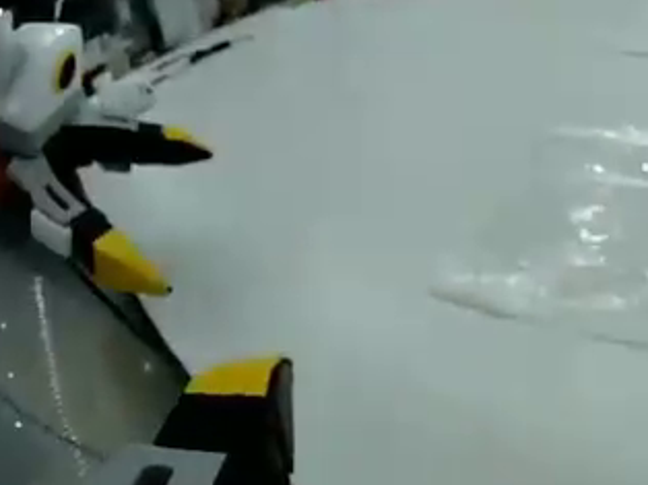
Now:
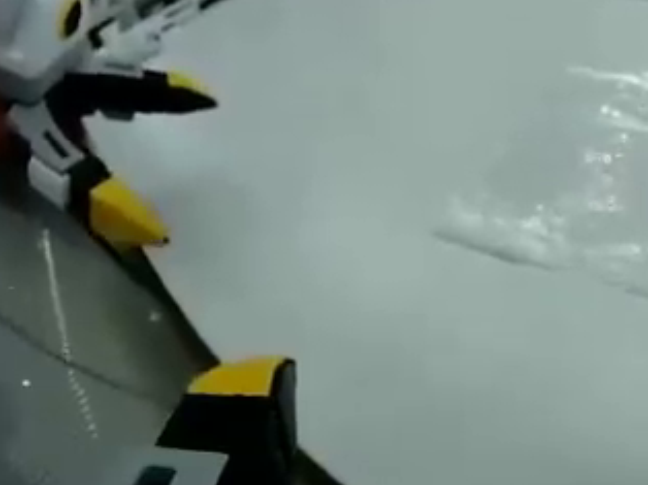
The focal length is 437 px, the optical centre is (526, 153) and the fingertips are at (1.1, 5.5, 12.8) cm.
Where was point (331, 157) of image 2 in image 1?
[324, 214]
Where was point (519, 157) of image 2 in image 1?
[505, 215]
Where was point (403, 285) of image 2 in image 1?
[396, 340]
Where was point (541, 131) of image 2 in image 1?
[527, 188]
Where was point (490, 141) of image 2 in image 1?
[477, 199]
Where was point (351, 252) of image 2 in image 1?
[346, 307]
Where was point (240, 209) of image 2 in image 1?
[236, 262]
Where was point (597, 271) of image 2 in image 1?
[584, 322]
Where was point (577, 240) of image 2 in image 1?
[564, 293]
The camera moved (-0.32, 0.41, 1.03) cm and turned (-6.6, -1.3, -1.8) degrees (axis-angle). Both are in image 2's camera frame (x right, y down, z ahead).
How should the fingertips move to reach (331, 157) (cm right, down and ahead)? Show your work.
Match in image 1: (324, 214)
Lens distortion: too large to triangulate
Depth by eye ≈ 29.5 cm
Right of the camera ≈ -14.1 cm
Down from the camera ≈ 0.3 cm
Offset = (right, down, depth) − fingertips = (-14.1, 0.3, 29.5) − (1.1, 5.5, 12.8) = (-15.2, -5.2, 16.7) cm
Would the fingertips close on that exact spot? no
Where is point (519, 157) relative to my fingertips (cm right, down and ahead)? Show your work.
Match in image 1: (505, 215)
Lens distortion: small
With the camera's turn undone = (505, 215) rotated by (6.6, 1.3, 1.8) degrees = (514, 164)
Disparity in y = 164 − 157 = 7 px, too small to triangulate
Depth by eye ≈ 28.1 cm
Right of the camera = (x − centre x) × depth ÷ focal length = (519 − 526) × 28.1 ÷ 437 = -0.5 cm
Down from the camera = (y − centre y) × depth ÷ focal length = (157 − 153) × 28.1 ÷ 437 = 0.3 cm
Offset = (right, down, depth) − fingertips = (-0.5, 0.3, 28.1) − (1.1, 5.5, 12.8) = (-1.6, -5.2, 15.3) cm
Would the fingertips close on that exact spot? no
